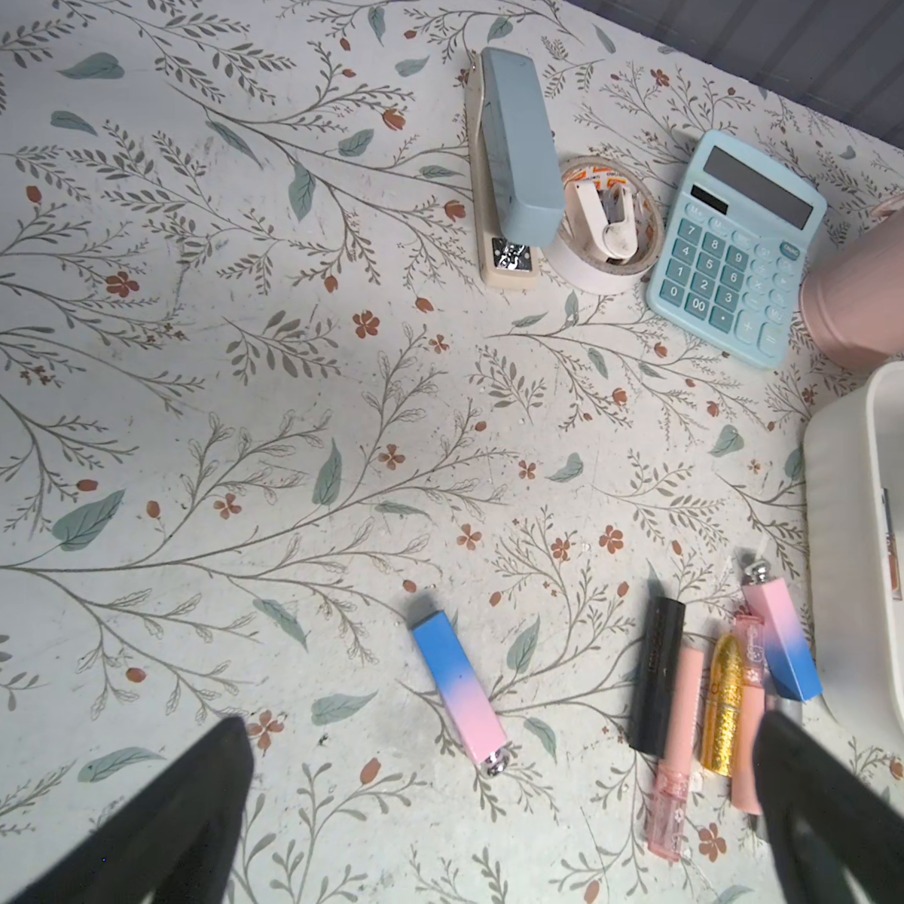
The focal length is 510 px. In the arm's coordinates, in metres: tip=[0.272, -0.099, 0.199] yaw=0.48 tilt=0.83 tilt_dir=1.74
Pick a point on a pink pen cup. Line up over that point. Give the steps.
Pink pen cup: at (895, 290)
Going straight down, the gripper lands at: (385, 668)
Error right in the picture: about 0.332 m
Error up in the picture: about 0.228 m
Picture right, in the arm's axes = (cos(yaw), sin(yaw)) = (cos(0.48), sin(0.48)) = (0.887, 0.462)
Picture up, in the arm's axes = (-sin(yaw), cos(yaw)) = (-0.462, 0.887)
Move = error right * picture right + error up * picture up = 0.332 * (0.887, 0.462) + 0.228 * (-0.462, 0.887) = (0.189, 0.356) m
Goal = tip + move = (0.272, -0.099) + (0.189, 0.356) = (0.461, 0.257) m
Distance to move = sqrt(0.189^2 + 0.356^2) = 0.403 m
Lined up to begin with (within 0.02 m)? 0.403 >= 0.02, so no
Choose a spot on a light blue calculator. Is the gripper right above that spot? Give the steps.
Light blue calculator: at (734, 245)
Going straight down, the gripper lands at: (385, 668)
Error right in the picture: about 0.243 m
Error up in the picture: about 0.278 m
Picture right, in the arm's axes = (cos(yaw), sin(yaw)) = (cos(0.48), sin(0.48)) = (0.887, 0.462)
Picture up, in the arm's axes = (-sin(yaw), cos(yaw)) = (-0.462, 0.887)
Move = error right * picture right + error up * picture up = 0.243 * (0.887, 0.462) + 0.278 * (-0.462, 0.887) = (0.087, 0.359) m
Goal = tip + move = (0.272, -0.099) + (0.087, 0.359) = (0.359, 0.260) m
Distance to move = sqrt(0.087^2 + 0.359^2) = 0.369 m
Lined up (within 0.02 m)? 0.369 >= 0.02, so no
